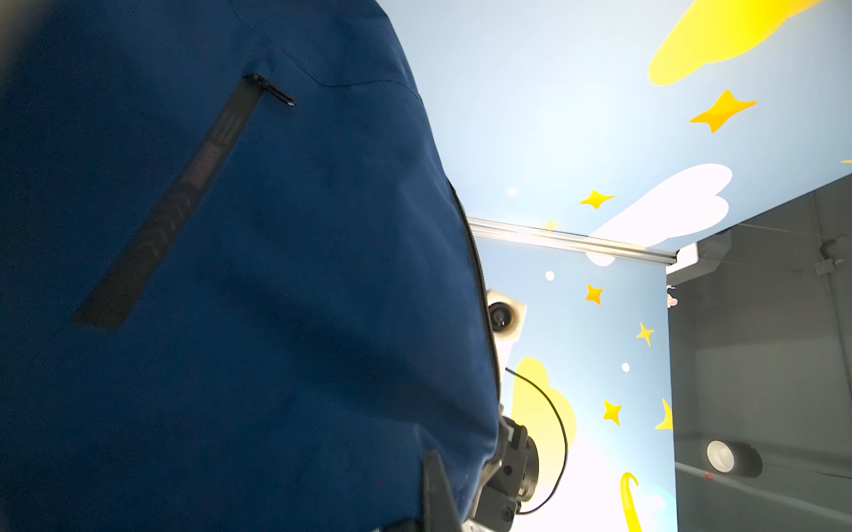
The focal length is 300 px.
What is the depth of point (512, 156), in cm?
58.0
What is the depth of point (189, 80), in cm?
11.6
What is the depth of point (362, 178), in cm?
13.8
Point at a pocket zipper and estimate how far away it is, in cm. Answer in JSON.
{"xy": [184, 193], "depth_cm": 10.0}
